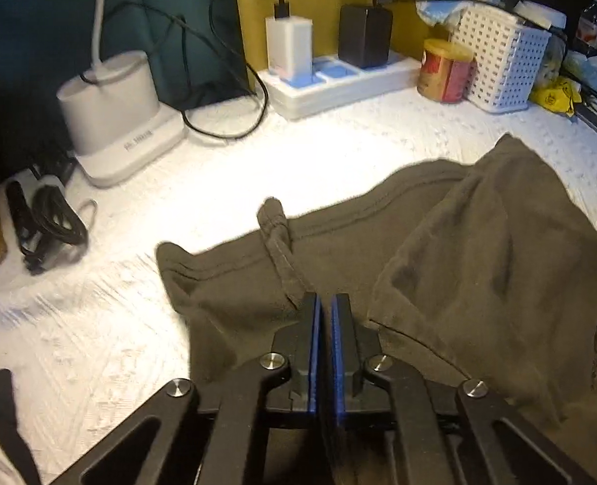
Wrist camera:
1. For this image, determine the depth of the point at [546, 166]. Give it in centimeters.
It's roughly 16.5 centimeters from the lens.
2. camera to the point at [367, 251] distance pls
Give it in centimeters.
Roughly 15.2 centimeters.
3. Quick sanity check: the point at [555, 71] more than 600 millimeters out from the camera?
no
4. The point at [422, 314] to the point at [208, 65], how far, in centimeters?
About 28.8 centimeters, straight-line.
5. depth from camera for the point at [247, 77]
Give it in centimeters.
Estimated at 27.2 centimeters.
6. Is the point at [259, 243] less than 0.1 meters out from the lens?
no
